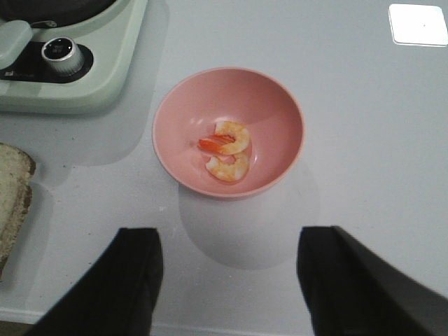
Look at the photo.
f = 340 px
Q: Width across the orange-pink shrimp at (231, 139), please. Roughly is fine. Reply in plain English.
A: Approximately 43 mm.
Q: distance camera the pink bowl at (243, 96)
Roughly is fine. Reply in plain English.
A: The depth is 348 mm.
